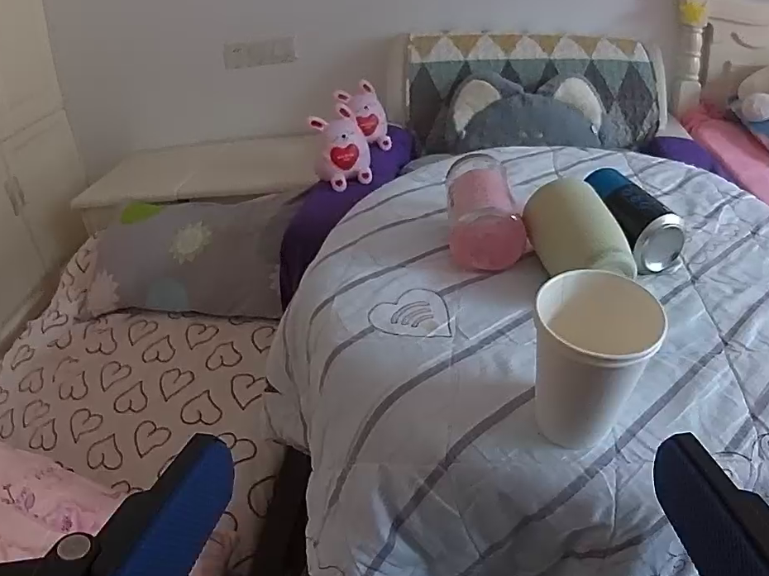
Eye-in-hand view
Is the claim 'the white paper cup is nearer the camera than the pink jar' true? Yes
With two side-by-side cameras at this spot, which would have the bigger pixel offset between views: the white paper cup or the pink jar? The white paper cup
